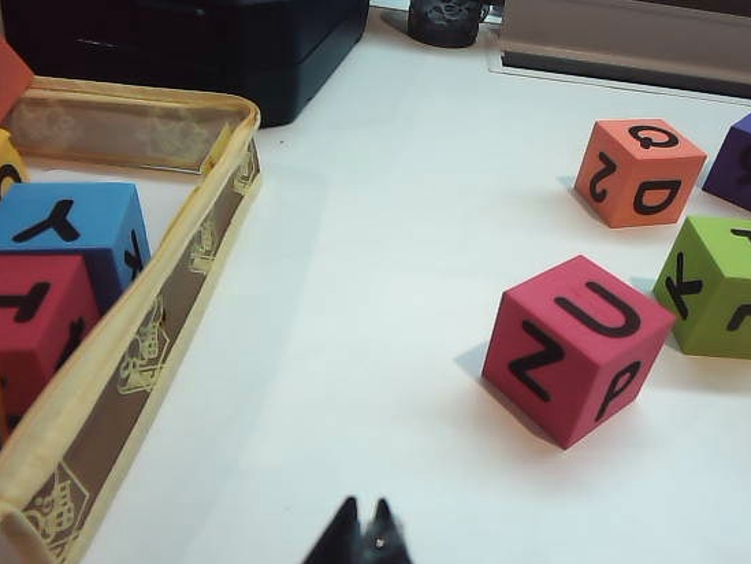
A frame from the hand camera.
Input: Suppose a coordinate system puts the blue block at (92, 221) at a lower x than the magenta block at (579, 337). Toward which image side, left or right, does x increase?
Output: right
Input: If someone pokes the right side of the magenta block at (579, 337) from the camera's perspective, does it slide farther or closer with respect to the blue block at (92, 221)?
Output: closer
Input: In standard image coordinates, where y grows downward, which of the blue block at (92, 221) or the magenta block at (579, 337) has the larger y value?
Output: the magenta block
